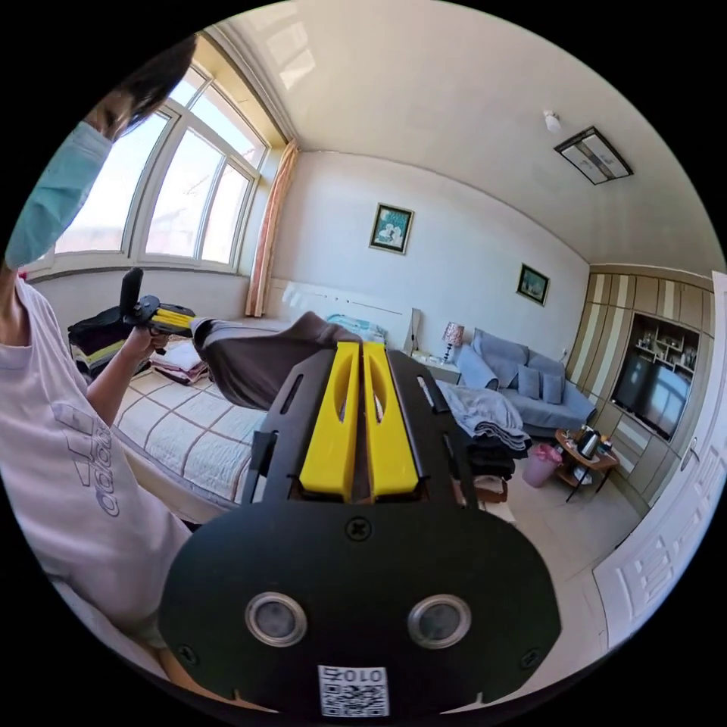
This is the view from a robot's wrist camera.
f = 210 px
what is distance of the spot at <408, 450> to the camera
7 centimetres
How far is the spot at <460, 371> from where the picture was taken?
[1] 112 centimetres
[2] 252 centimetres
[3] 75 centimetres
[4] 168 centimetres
2
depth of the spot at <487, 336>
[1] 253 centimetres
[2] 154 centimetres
1
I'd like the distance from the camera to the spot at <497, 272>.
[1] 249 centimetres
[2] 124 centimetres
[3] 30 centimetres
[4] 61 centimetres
1
